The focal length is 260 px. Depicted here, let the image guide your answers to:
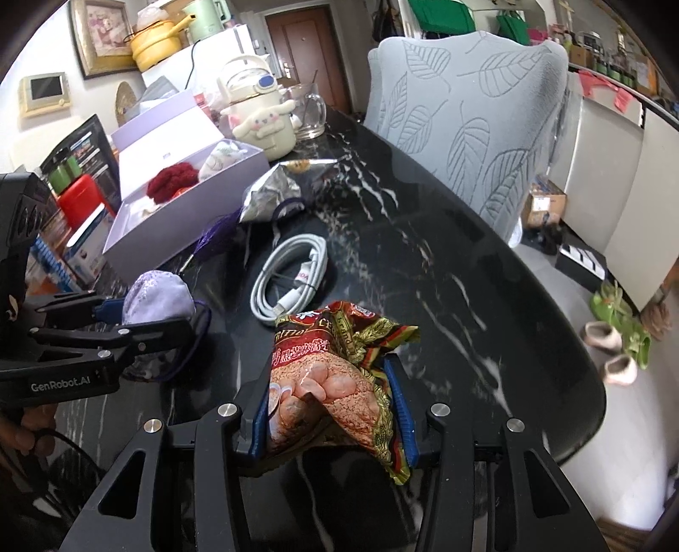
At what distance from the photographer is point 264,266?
19.3cm

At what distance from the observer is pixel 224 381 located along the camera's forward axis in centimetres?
14.8

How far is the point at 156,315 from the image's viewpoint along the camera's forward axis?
0.444 ft

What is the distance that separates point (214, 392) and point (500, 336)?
0.179 meters

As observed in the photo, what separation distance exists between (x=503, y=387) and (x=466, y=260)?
0.097 m

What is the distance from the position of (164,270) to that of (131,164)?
0.347 meters

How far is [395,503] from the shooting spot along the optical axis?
0.088 metres

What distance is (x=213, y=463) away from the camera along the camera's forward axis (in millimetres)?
52

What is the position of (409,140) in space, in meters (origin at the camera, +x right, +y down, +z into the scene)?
(0.140, -0.277, 0.413)

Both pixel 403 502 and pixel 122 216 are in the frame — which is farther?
pixel 122 216

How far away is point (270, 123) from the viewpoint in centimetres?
31.4

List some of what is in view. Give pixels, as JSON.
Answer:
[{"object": "glass mug", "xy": [308, 111]}]

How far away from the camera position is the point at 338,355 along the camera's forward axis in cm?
9.7

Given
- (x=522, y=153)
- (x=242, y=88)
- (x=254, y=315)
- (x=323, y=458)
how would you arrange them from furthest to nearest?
(x=242, y=88) > (x=522, y=153) > (x=254, y=315) > (x=323, y=458)

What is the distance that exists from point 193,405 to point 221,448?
0.345 feet

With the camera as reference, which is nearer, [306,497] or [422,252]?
[306,497]

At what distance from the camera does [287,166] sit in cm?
22.3

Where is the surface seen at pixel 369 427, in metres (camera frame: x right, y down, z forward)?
(0.011, 0.043, 0.073)
